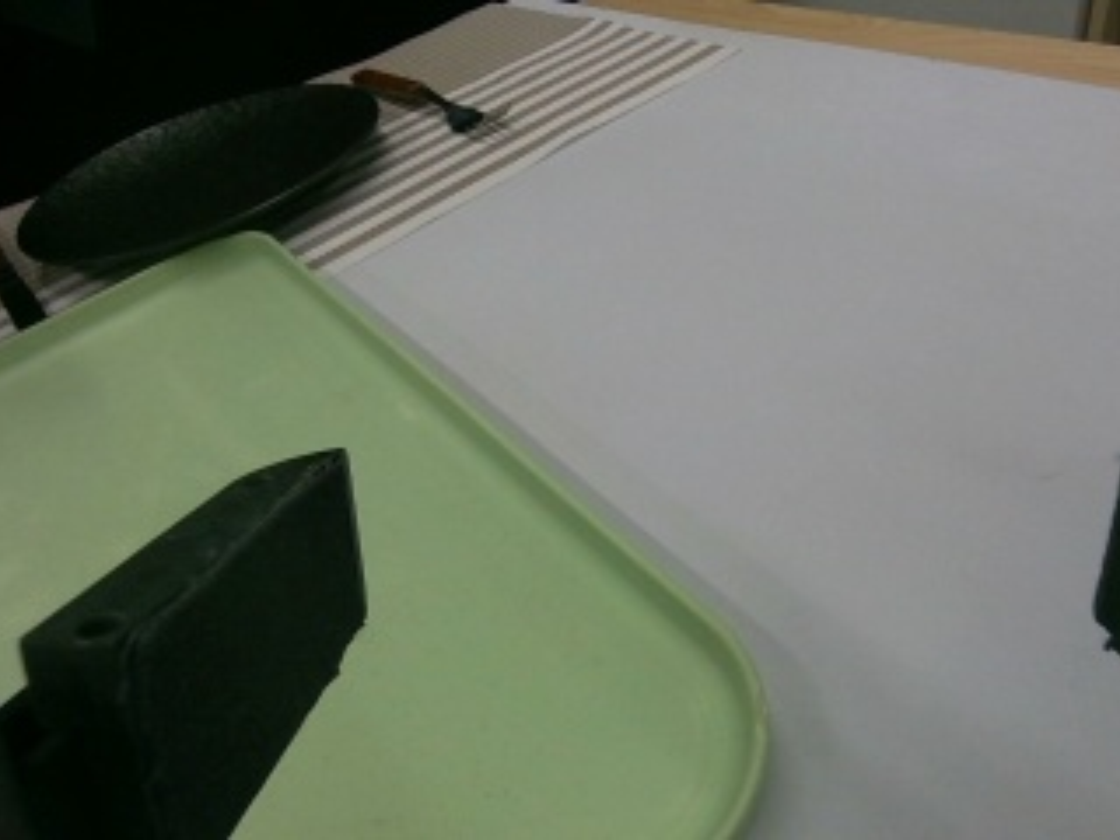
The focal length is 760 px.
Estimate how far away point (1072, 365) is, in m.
0.231
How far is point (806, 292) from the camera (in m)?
0.281
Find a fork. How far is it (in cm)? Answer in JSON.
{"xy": [397, 89], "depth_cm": 50.9}
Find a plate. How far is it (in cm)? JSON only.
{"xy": [197, 176], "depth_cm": 46.6}
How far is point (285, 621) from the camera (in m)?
0.074
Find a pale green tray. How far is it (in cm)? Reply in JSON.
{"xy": [540, 708], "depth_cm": 17.9}
